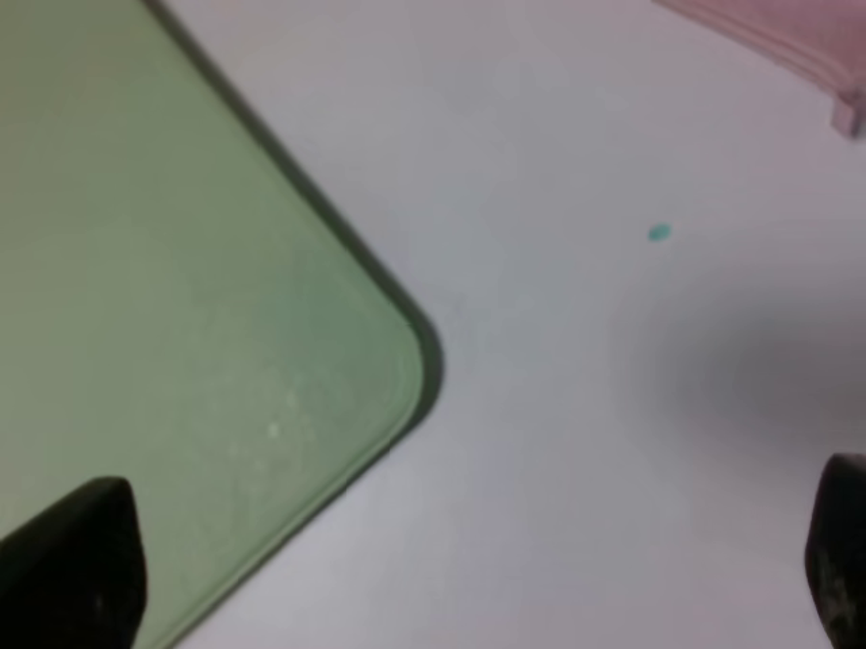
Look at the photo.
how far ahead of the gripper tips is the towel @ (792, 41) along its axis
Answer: 225 millimetres.
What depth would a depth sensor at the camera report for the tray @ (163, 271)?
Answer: 365 millimetres.
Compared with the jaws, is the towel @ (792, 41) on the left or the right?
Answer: Right.
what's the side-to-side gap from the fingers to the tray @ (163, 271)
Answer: Left by 125 millimetres.
